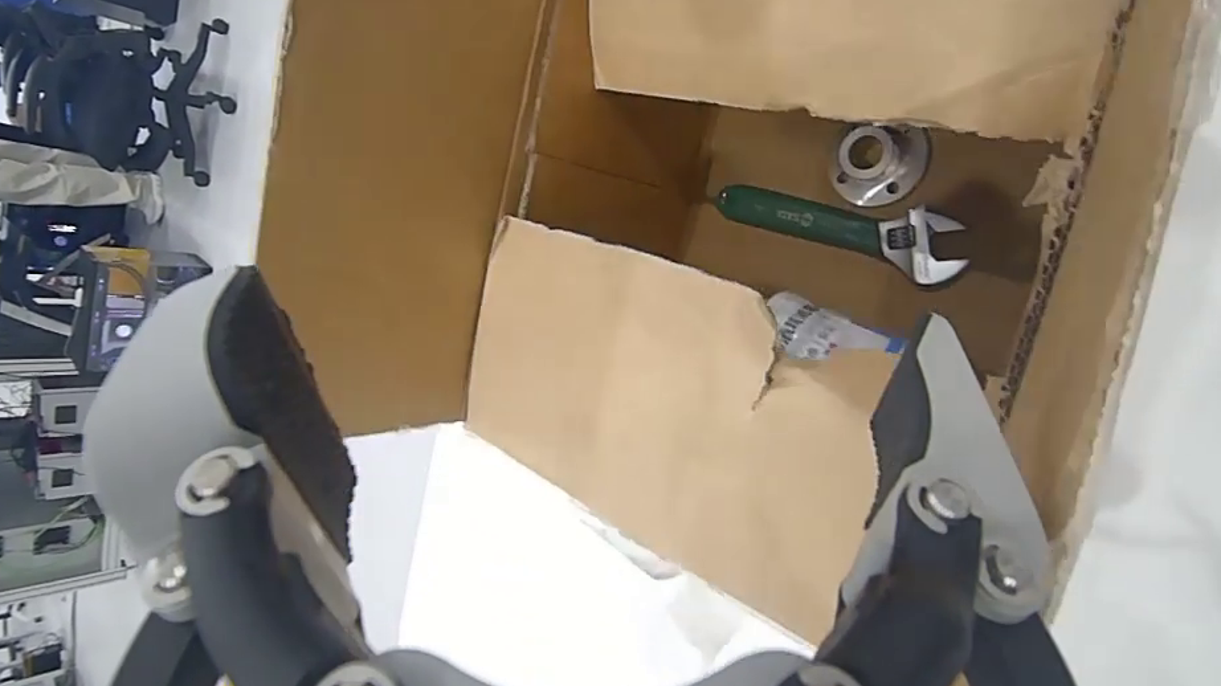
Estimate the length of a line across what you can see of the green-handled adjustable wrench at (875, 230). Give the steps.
Real span ≈ 13.5 cm
Edge pixels: (740, 184), (969, 262)
Span in the image = √((969 − 740)² + (262 − 184)²) = 242 px
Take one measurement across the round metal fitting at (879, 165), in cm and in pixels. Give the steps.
Real span ≈ 4.9 cm
Edge pixels: (832, 165), (927, 165)
Span in the image = 927 − 832 = 95 px
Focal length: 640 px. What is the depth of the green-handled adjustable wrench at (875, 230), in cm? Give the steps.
Distance = focal length × real span / span in the image = 640 × 13.5 / 242 = 35.7 cm
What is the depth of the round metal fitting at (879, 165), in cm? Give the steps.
Distance = focal length × real span / span in the image = 640 × 4.9 / 95 = 33.0 cm
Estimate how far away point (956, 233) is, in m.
0.32
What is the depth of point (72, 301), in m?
2.40
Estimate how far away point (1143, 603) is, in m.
0.28
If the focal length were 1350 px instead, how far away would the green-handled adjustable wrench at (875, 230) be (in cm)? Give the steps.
Distance = focal length × real span / span in the image = 1350 × 13.5 / 242 = 75.3 cm
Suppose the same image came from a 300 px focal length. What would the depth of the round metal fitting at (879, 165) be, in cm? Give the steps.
Distance = focal length × real span / span in the image = 300 × 4.9 / 95 = 15.5 cm
